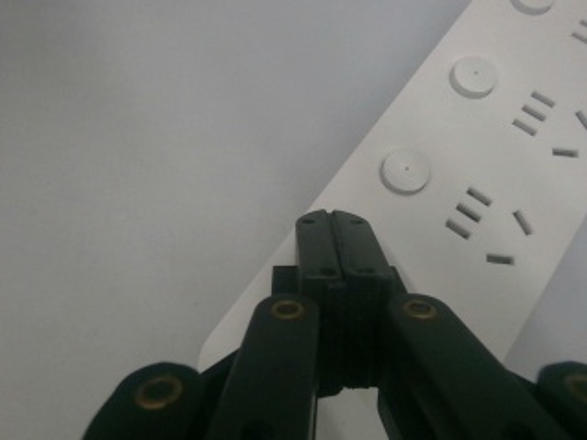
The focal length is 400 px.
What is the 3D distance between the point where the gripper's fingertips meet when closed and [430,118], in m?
0.06

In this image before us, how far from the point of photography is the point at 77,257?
14.8 centimetres

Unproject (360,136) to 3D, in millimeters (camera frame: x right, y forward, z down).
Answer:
(28, 165, -34)

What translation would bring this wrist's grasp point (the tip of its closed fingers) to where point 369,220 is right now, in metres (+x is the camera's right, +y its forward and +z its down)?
(0.016, 0.008, -0.006)

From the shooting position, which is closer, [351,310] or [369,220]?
[351,310]

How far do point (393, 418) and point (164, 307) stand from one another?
9.7 centimetres

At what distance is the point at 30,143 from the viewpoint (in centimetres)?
16.2

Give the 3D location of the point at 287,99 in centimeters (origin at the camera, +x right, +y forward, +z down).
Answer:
(-0.3, 17.0, -5.1)

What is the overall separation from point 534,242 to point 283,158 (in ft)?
0.30

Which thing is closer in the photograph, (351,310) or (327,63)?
(351,310)

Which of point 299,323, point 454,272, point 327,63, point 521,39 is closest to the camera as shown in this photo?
point 299,323

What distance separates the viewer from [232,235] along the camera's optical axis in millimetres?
152

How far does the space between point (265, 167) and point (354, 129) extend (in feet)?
0.13

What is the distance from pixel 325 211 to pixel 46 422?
0.382 ft

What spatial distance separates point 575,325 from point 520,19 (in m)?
0.11

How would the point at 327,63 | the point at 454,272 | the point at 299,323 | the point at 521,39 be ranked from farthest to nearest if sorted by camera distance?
the point at 327,63 > the point at 521,39 > the point at 454,272 > the point at 299,323

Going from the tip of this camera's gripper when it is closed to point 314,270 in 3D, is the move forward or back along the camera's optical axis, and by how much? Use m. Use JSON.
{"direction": "back", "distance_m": 0.036}

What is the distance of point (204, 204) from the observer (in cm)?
15.5

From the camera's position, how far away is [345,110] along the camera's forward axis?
169 millimetres

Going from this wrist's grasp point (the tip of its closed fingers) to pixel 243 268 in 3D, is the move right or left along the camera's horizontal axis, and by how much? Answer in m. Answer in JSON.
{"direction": "left", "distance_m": 0.025}

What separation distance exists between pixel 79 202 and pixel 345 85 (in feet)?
0.39

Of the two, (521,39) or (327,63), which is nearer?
(521,39)

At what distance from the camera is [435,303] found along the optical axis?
0.241ft

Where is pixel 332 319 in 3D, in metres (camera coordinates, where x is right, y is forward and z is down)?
(0.007, 0.075, 0.019)

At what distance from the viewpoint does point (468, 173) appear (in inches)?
4.95

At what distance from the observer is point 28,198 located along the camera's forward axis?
6.08 inches

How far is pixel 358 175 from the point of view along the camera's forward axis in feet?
0.41
